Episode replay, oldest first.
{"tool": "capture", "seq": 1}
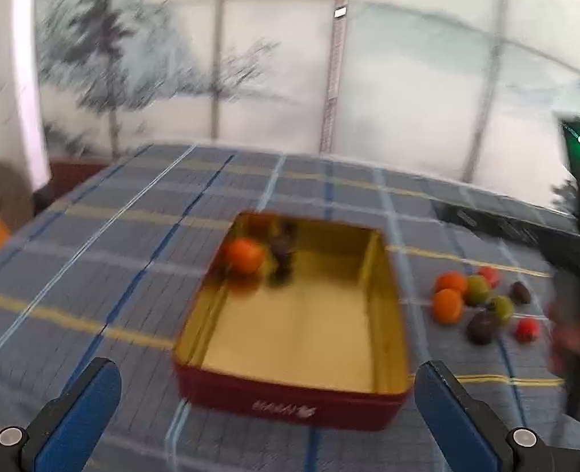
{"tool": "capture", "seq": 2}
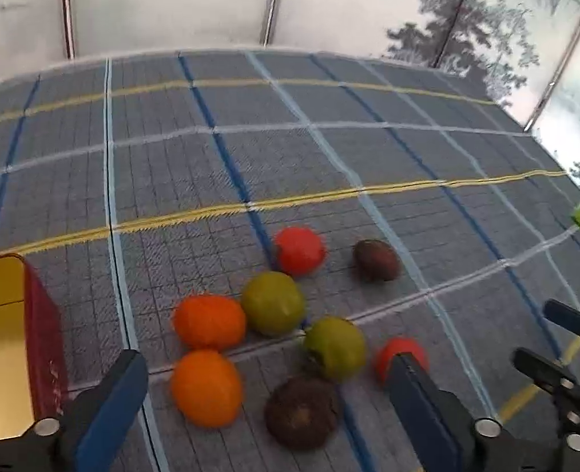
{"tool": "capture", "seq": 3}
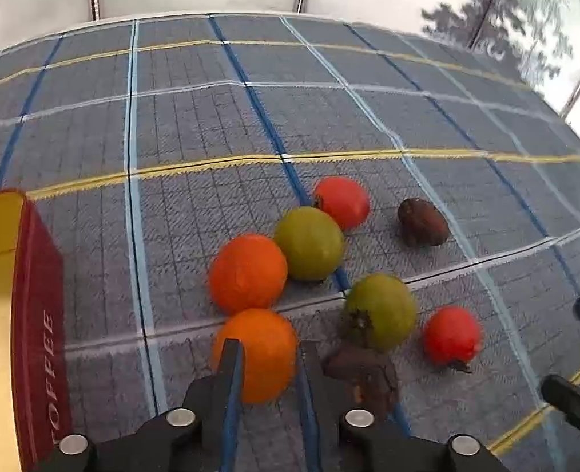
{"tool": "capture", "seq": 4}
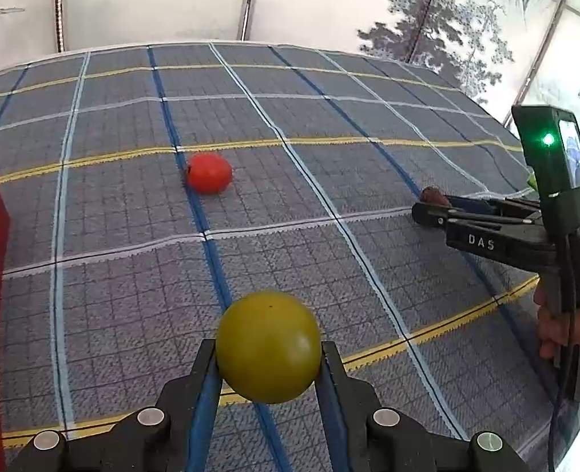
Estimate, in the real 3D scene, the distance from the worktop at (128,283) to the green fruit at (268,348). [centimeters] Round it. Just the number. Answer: 13
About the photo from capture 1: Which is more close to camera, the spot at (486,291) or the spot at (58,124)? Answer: spot at (486,291)
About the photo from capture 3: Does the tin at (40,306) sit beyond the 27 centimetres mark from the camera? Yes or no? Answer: no
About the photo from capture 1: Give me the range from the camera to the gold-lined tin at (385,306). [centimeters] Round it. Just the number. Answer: 34
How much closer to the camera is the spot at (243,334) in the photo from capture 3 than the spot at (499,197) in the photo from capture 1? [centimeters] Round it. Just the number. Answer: 61
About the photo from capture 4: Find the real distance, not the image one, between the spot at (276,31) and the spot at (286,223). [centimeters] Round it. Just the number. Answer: 82
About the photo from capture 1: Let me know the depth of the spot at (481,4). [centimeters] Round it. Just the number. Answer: 78
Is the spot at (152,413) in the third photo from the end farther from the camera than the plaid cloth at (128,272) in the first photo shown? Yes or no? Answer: no
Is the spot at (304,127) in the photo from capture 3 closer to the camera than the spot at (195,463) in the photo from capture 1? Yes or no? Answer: no
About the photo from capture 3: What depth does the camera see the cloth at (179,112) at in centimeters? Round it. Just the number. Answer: 26
